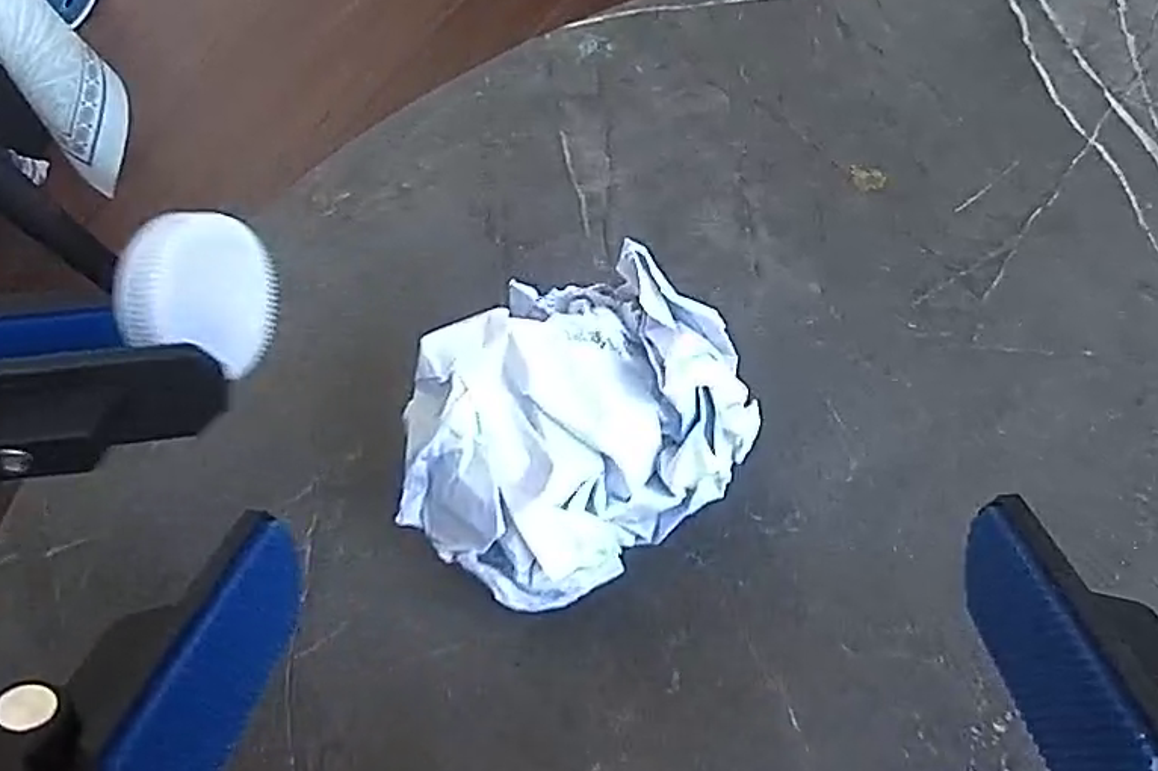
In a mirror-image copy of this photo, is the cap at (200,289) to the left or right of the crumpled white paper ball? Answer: right
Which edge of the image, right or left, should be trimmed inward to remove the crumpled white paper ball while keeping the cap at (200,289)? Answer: right
